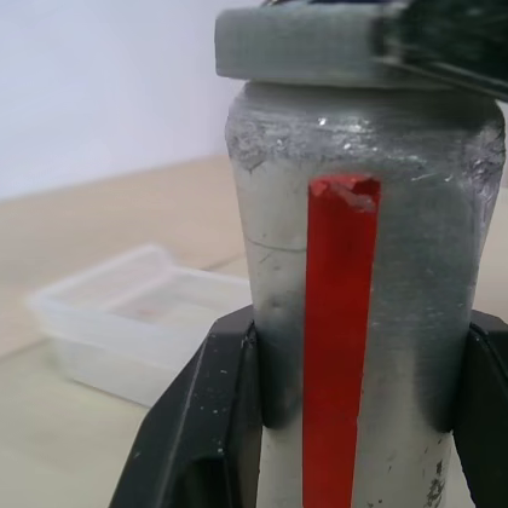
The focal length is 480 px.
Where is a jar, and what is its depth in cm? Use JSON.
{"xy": [361, 327], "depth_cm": 6.7}
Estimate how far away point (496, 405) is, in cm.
7.1
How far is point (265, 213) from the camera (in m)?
0.07
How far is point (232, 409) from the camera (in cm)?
6.6
